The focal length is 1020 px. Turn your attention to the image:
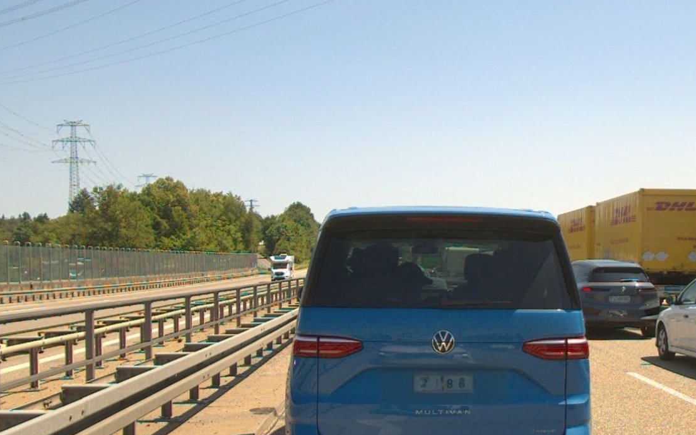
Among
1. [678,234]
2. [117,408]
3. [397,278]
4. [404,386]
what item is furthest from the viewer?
[678,234]

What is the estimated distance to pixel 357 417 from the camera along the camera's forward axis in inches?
227

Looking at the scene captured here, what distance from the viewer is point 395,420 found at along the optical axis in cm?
575

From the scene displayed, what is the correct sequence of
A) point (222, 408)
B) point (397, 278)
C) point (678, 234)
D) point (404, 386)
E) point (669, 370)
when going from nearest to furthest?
point (404, 386) → point (397, 278) → point (222, 408) → point (669, 370) → point (678, 234)

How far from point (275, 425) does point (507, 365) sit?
181 inches

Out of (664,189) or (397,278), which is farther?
(664,189)

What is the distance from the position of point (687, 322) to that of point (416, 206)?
10.8m

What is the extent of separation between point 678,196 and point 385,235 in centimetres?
3007

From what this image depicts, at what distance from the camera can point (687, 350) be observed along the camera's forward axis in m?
15.9

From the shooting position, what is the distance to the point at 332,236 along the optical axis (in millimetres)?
6070

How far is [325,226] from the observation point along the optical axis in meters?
5.99

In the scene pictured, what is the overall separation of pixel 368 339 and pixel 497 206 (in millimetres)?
1245

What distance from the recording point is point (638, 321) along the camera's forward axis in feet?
72.9

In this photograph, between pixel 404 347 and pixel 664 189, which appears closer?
pixel 404 347

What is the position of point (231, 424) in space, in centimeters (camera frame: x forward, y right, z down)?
(950, -108, 183)

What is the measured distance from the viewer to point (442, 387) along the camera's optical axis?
19.0 ft

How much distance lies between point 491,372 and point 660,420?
5156mm

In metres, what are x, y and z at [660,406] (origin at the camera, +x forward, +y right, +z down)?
(11.23, 3.54, 2.04)

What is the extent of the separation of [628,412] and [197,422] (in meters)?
4.61

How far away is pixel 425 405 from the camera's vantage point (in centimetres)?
576

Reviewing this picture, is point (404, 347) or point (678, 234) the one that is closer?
point (404, 347)

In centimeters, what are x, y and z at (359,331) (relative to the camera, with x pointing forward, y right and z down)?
(579, 7, 62)

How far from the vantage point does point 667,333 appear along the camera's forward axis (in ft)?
56.1
